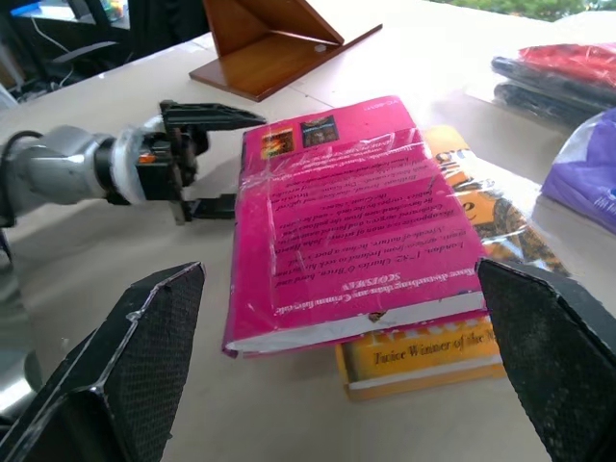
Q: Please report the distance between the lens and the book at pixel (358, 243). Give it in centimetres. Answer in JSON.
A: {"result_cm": 22.4}
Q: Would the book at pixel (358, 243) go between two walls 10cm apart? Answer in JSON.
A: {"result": false}
